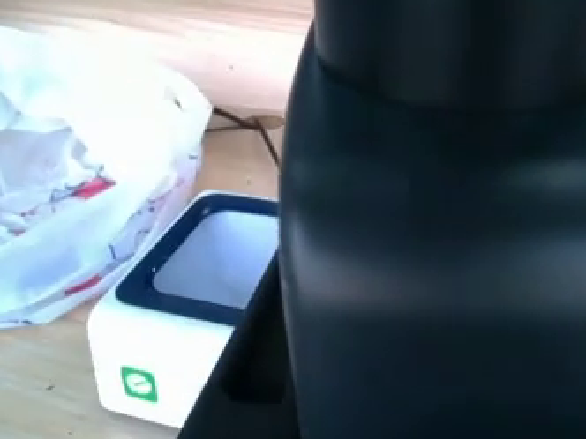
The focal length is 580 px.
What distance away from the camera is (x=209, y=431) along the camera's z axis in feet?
0.25

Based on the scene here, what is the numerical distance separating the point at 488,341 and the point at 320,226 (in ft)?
0.06

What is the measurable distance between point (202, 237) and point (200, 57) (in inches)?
16.34

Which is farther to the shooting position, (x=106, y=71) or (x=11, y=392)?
(x=106, y=71)

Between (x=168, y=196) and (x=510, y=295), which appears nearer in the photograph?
(x=510, y=295)

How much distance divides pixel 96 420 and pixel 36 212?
0.23 m

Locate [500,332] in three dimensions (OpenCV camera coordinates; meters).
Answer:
(0.018, 0.010, 0.048)

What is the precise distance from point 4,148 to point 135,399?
37.1cm

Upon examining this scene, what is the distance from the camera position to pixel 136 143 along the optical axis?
0.51 m

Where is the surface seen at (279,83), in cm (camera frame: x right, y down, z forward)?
(-1.1, -14.7, 65.4)

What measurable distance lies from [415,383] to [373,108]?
0.03m

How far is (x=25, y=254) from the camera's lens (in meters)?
0.36

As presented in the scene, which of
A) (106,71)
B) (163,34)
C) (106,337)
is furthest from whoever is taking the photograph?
(163,34)

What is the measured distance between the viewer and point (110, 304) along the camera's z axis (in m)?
0.27

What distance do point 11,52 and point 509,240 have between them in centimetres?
55.7

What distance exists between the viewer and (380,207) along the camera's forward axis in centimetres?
4.8

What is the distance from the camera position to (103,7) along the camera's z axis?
0.69 metres

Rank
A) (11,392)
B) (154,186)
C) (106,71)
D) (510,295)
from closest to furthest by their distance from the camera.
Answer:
(510,295), (11,392), (154,186), (106,71)

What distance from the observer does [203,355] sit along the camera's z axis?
250 millimetres

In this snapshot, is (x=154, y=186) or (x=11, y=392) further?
(x=154, y=186)

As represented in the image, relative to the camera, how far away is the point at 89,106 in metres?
0.55

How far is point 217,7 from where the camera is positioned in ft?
2.09

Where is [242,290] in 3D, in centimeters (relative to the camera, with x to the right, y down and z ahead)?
(-2.2, 3.2, 26.9)
